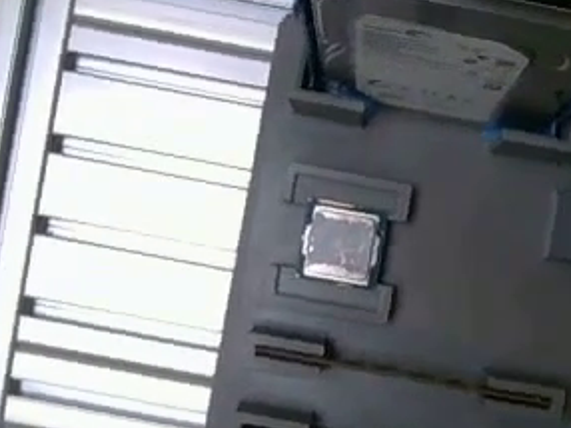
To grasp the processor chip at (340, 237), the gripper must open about 3.6 centimetres.
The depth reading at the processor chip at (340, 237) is 35.8 centimetres.
